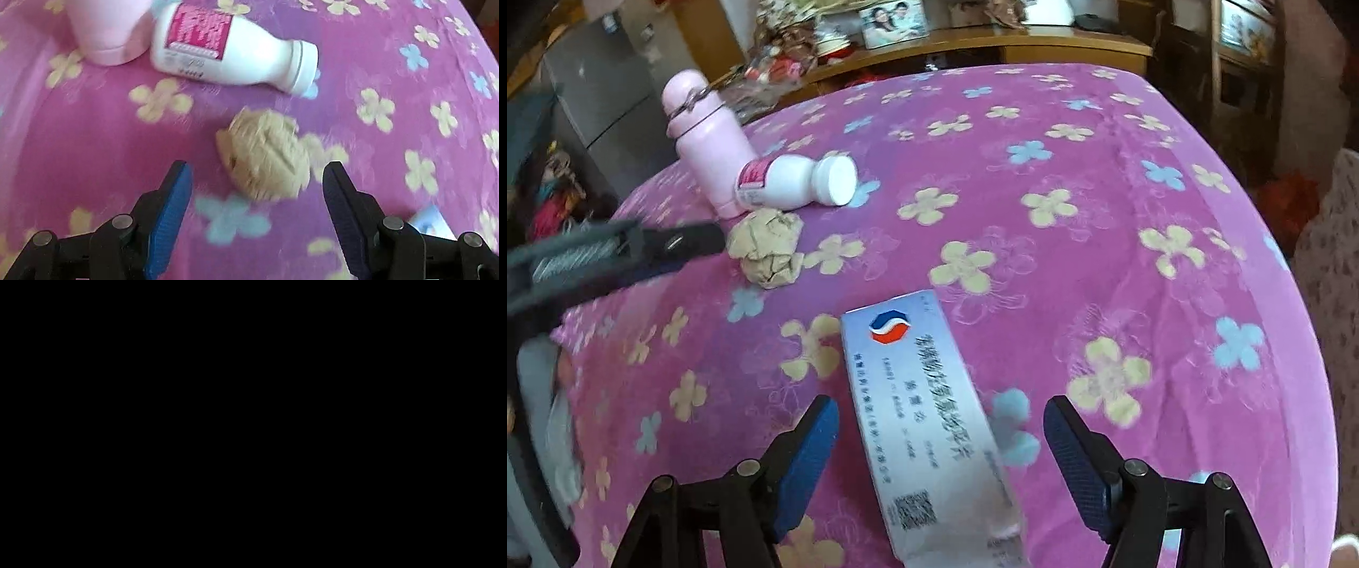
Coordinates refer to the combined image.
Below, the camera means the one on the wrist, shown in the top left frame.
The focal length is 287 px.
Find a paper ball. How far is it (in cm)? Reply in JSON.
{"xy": [264, 156], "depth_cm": 13.9}
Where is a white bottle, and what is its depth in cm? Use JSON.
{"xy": [233, 50], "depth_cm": 17.5}
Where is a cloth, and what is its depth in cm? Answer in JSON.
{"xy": [400, 5], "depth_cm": 32.7}
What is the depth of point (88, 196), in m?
0.15
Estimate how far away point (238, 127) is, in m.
0.15
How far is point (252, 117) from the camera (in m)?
0.15
